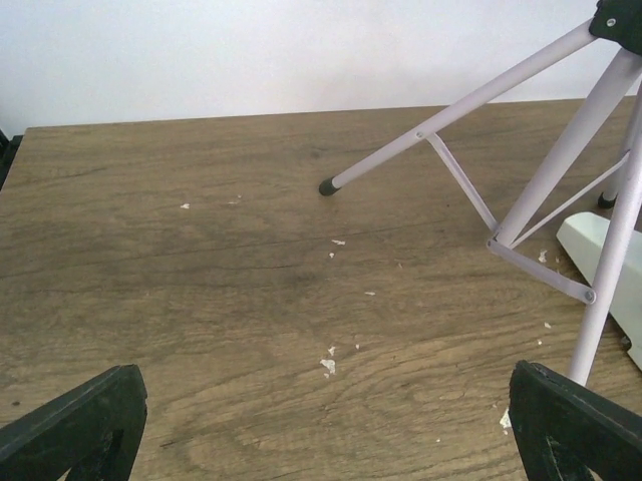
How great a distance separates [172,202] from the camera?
46.2 centimetres

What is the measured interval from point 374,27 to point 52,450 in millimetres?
543

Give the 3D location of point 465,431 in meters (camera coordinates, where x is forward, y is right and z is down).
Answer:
(0.334, 0.121, 0.161)

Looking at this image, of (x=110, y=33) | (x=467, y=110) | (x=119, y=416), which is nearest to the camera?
(x=119, y=416)

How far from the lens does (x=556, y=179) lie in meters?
0.32

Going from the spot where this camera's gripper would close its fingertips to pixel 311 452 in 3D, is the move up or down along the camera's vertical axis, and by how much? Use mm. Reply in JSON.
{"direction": "down", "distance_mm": 135}

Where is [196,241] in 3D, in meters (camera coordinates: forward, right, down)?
(0.432, -0.142, -0.003)

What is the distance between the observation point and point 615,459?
0.06 metres

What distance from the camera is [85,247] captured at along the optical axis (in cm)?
41.9

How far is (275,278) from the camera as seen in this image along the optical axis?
1.349ft

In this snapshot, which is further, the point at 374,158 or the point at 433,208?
the point at 433,208

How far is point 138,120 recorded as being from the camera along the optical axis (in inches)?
21.46

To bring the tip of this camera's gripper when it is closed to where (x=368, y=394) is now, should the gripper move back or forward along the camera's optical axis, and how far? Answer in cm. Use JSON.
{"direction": "forward", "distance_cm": 25.3}

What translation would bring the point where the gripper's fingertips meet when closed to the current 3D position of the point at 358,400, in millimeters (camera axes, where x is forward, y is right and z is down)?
(249, 29, 103)

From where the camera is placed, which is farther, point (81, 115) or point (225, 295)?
point (81, 115)

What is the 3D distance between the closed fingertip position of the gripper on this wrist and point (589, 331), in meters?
0.26

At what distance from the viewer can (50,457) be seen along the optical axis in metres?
0.06

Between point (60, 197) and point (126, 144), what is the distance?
108 mm

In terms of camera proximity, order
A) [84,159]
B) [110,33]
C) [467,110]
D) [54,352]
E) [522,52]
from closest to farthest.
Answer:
[467,110] → [54,352] → [110,33] → [84,159] → [522,52]

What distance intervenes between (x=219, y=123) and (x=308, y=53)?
155mm

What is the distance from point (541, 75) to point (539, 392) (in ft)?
2.15

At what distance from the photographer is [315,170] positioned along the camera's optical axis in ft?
1.66

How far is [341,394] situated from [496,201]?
12.25 inches

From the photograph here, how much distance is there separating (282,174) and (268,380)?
0.842 ft

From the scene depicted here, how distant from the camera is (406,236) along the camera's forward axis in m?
0.45

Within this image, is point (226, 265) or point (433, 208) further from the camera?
point (433, 208)

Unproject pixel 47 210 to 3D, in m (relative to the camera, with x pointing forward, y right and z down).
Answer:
(0.444, -0.317, -0.038)
